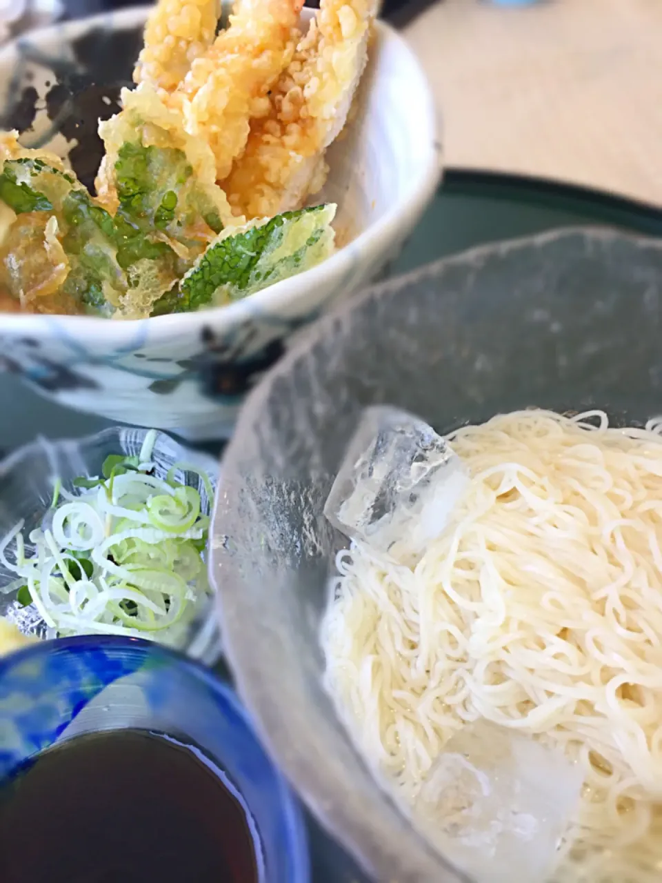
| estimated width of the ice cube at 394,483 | 2.6 cm |
